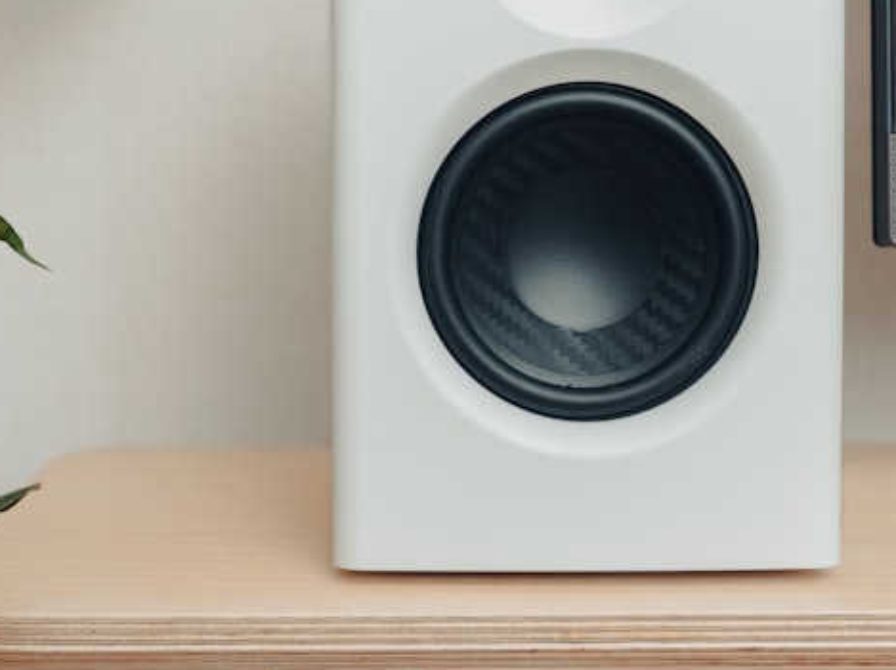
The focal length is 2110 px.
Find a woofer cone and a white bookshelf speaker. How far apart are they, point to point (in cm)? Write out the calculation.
Woofer cone: pixel (587, 252), depth ~ 65.3 cm
White bookshelf speaker: pixel (587, 159), depth ~ 65.0 cm
Gap across the image ~ 2.9 cm
Depth gap = 65.3 - 65.0 = 0.3 cm
Total distance = sqrt(gap across the image**2 + depth gap**2) = sqrt(2.9**2 + 0.3**2) = 2.9 cm
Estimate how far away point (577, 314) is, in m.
0.653
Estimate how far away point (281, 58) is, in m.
0.876
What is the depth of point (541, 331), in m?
0.648
